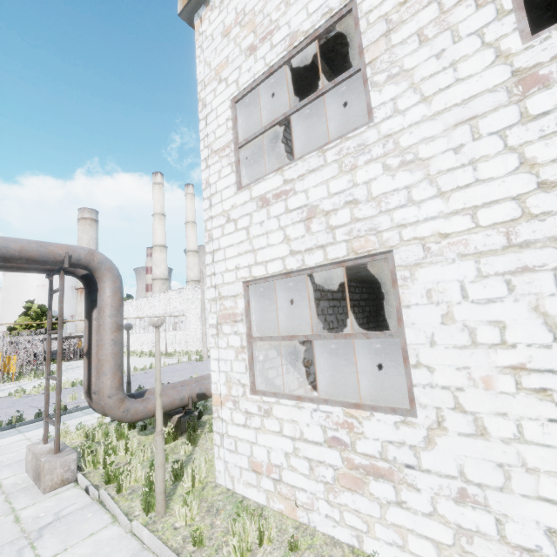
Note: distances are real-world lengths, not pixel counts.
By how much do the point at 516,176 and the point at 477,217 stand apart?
0.51 m

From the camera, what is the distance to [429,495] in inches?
128

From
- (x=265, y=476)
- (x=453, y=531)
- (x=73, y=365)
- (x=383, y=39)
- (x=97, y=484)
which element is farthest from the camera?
(x=73, y=365)

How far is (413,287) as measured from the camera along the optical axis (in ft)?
11.5

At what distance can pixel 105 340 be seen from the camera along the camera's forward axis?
706 cm

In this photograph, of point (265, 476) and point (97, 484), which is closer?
point (265, 476)

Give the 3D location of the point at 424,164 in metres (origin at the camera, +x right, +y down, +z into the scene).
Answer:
(1.84, -1.44, 3.51)

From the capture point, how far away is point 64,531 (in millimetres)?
4559

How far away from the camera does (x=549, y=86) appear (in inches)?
111

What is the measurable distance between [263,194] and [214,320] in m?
2.79

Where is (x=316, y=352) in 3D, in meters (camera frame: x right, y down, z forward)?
(1.17, 2.27, 8.58)

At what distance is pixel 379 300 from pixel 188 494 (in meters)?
10.7

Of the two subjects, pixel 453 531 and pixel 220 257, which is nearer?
pixel 453 531

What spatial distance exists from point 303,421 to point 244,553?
1.79m

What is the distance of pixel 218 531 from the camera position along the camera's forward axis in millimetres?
4273

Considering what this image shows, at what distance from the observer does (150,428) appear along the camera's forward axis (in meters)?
8.98

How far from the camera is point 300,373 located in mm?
7797

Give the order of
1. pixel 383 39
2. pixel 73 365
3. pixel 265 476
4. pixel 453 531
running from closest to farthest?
1. pixel 453 531
2. pixel 383 39
3. pixel 265 476
4. pixel 73 365

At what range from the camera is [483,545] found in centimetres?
292

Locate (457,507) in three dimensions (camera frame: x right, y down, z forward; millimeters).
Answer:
(1979, 2538, 3082)

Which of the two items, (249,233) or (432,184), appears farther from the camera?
(249,233)

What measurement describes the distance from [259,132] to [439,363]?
4.97 m

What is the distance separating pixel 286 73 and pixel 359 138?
693 centimetres
